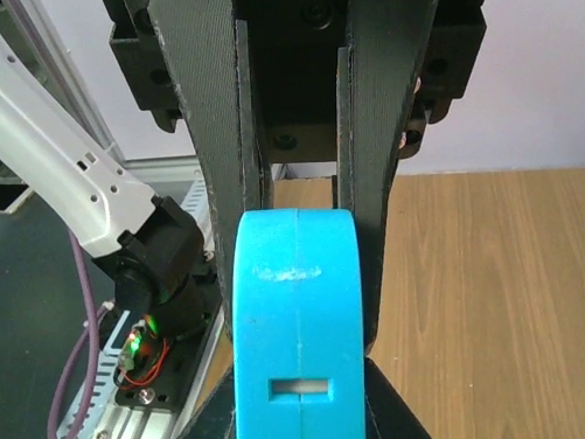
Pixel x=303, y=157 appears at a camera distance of 0.157m.
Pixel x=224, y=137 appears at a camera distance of 0.094m.
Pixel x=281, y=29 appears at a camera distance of 0.114m.
